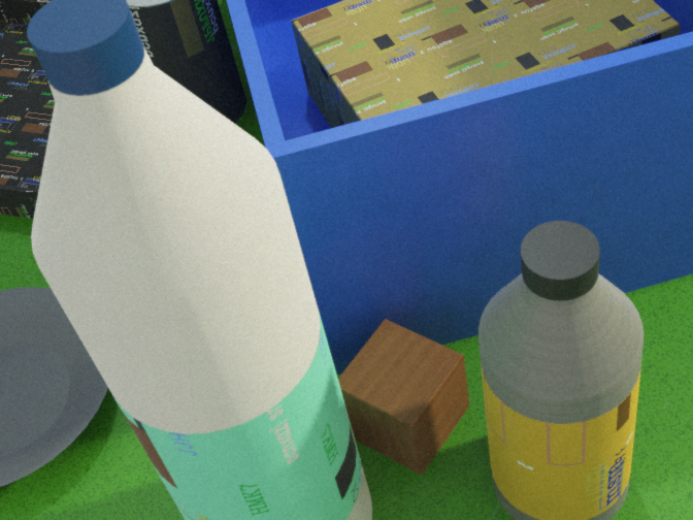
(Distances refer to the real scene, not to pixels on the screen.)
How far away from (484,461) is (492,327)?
5.20 inches

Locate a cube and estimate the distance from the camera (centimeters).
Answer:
[404, 395], 51.8 centimeters

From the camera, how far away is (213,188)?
334 millimetres

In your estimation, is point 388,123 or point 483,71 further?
point 483,71

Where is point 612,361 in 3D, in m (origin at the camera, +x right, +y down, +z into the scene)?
(0.106, 0.041, 0.416)

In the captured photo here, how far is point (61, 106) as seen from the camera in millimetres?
317

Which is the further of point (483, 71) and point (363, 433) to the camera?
point (483, 71)

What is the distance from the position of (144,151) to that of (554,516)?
281 millimetres

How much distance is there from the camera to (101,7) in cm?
30.8

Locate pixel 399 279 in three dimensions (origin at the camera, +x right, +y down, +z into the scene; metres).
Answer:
(0.028, 0.010, 0.544)

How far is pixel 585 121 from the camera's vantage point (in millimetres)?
491

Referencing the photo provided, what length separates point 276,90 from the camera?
760 millimetres

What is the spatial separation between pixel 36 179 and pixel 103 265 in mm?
430

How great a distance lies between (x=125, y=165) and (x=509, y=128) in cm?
22.0

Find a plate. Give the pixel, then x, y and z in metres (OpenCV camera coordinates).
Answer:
[1,390], at (-0.201, 0.076, 0.617)

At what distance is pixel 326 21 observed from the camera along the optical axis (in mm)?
698

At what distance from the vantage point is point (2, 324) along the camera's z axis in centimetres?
64.1

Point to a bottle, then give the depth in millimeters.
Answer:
(187, 281), 335 millimeters

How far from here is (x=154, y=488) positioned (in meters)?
0.562
